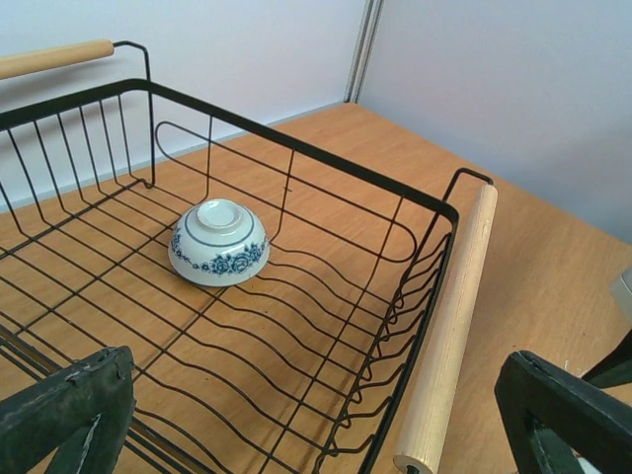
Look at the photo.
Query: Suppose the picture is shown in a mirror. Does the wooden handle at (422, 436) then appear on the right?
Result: no
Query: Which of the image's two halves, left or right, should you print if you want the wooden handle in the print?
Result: right
